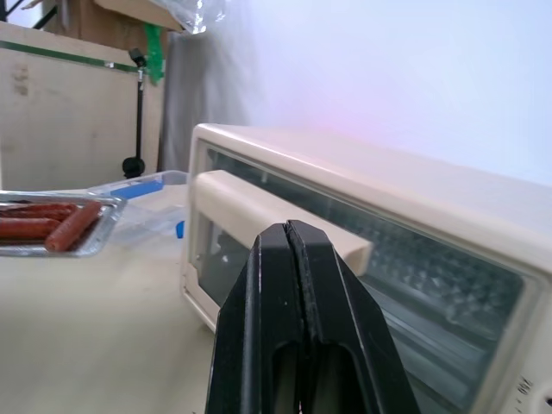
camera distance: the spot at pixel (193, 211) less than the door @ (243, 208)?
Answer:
no
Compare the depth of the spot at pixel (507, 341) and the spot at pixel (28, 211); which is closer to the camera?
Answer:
the spot at pixel (507, 341)
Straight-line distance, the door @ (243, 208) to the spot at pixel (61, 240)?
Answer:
29.6 centimeters
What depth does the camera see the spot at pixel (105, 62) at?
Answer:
84.2 centimeters
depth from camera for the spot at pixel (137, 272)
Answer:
41.0 centimeters
